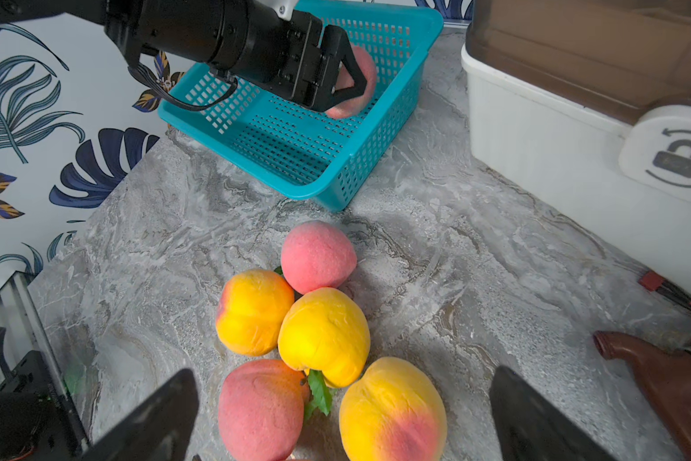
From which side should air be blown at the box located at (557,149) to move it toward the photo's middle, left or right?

right

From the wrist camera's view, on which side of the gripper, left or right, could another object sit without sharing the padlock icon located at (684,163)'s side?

left

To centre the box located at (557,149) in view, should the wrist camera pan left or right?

right

